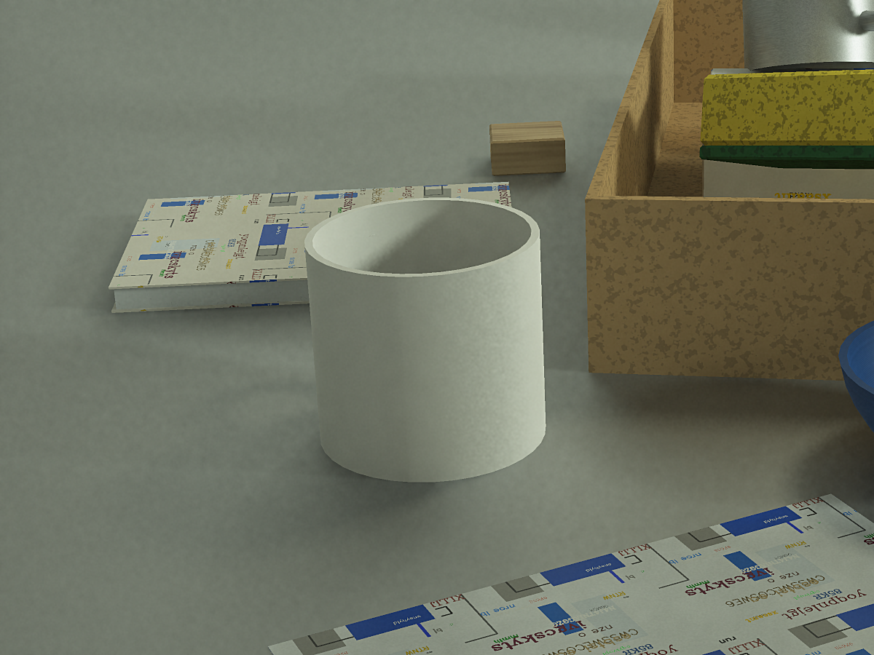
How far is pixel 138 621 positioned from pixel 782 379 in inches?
11.35

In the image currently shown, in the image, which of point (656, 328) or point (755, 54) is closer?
point (656, 328)

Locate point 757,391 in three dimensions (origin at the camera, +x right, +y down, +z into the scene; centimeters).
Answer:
(12.7, 2.5, 74.9)

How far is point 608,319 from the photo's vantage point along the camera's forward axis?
76.4 cm

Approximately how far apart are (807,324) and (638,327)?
0.067m

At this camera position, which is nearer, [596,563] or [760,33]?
[596,563]

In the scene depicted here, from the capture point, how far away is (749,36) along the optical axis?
94.4 cm

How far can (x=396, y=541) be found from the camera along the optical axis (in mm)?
650

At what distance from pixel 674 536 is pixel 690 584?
3.3cm

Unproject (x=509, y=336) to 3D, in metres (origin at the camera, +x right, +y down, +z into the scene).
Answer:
(0.026, 0.003, 0.681)

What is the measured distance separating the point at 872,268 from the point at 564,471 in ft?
0.492

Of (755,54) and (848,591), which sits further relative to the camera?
(755,54)

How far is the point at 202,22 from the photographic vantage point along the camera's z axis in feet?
4.618

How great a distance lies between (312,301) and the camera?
0.694 m

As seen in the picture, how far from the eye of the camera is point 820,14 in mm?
917

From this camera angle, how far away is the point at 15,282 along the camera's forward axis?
90.7 cm

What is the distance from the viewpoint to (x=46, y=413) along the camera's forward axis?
2.507 feet
